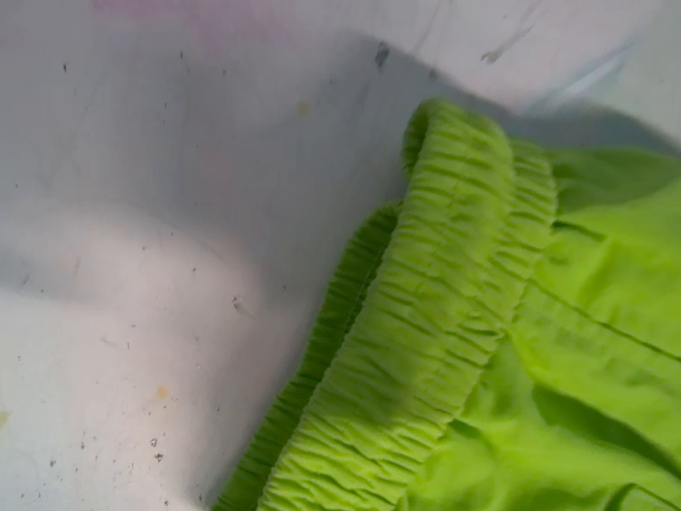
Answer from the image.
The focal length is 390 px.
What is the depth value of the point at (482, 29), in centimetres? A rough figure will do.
Around 17 cm.

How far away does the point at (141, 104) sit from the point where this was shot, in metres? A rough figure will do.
Around 0.14 m.

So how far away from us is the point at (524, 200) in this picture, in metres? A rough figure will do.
Around 0.13 m.

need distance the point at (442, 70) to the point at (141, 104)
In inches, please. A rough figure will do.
Around 4 in.

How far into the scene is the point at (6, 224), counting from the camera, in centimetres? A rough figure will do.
Around 13 cm.

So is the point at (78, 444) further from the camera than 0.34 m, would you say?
No.

